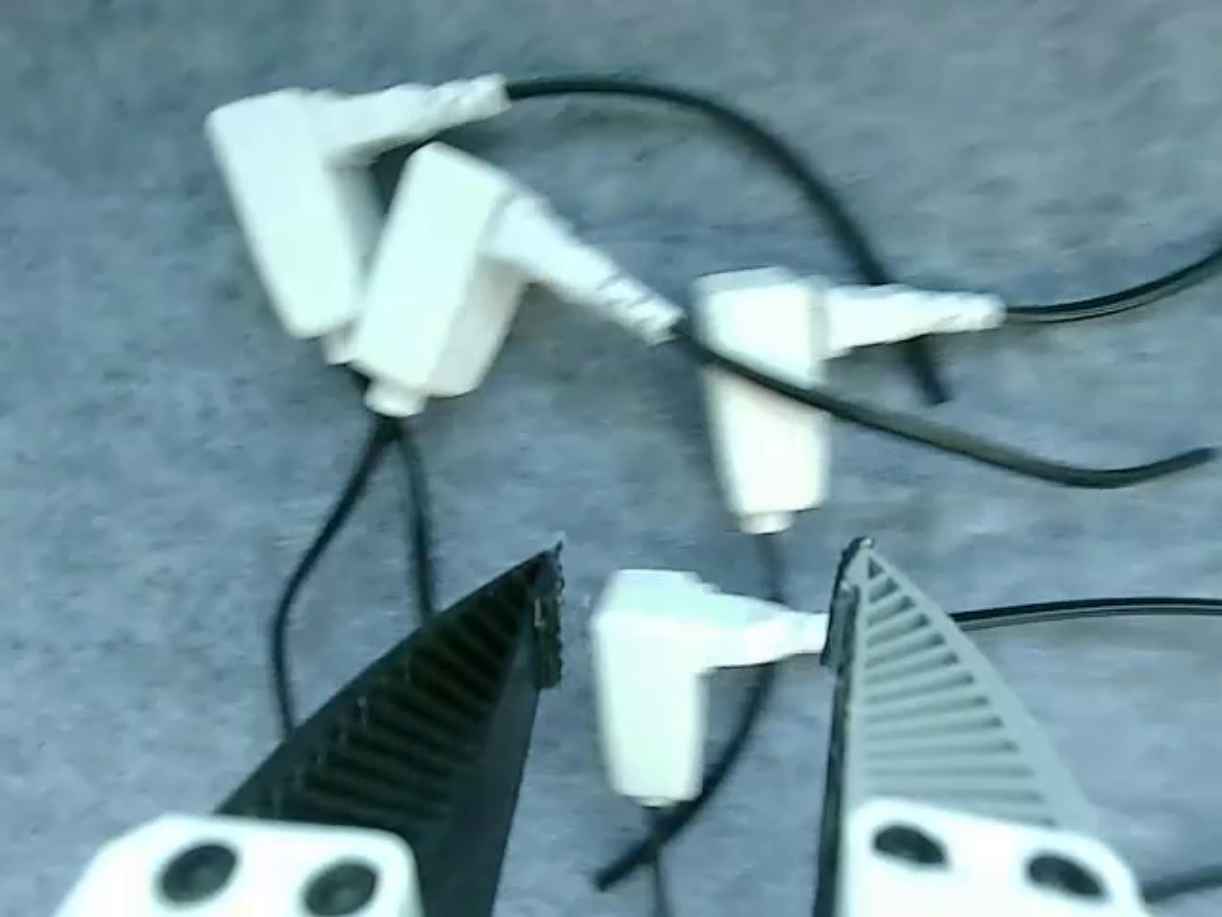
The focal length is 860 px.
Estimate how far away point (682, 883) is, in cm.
24.1
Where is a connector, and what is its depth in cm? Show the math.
Position in the image: (659, 677)
Endpoints: (651, 806), (720, 591)
Size in pixels = √((720 − 651)² + (806 − 591)²) = 226 px
True size ≈ 5.6 cm
Distance = focal length × true size / size in pixels = 860 × 5.6 / 226 = 21.3 cm
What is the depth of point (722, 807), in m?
0.233
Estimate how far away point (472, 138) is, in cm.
19.6
